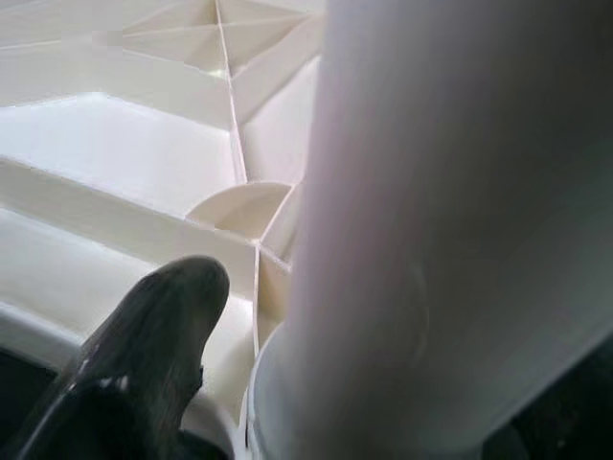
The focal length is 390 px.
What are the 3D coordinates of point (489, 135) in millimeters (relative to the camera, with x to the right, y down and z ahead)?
(31, -15, 66)

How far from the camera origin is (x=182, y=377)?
0.216 feet

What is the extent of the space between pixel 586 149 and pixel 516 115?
0.01m

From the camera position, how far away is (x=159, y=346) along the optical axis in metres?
0.06

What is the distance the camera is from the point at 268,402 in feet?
0.24

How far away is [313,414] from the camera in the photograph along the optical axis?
0.06 metres

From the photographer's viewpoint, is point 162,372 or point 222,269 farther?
point 222,269

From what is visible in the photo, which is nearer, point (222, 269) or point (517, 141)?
point (517, 141)

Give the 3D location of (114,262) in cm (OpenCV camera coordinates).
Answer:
(-6.9, 1.4, 13.9)

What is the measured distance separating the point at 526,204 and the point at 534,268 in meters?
0.01

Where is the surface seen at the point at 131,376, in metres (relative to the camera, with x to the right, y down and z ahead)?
(-0.026, 0.022, 0.057)

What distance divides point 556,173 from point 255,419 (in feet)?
0.22

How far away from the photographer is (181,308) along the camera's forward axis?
0.230 feet

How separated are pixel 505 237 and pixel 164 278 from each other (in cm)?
6.1

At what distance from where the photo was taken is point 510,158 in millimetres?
64

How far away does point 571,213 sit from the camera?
6.2 cm

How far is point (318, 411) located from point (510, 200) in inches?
1.85

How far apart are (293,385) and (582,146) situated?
6.2cm

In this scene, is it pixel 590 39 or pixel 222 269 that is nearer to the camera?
pixel 590 39

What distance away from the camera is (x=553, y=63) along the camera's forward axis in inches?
2.47

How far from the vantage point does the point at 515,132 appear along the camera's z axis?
2.53 inches
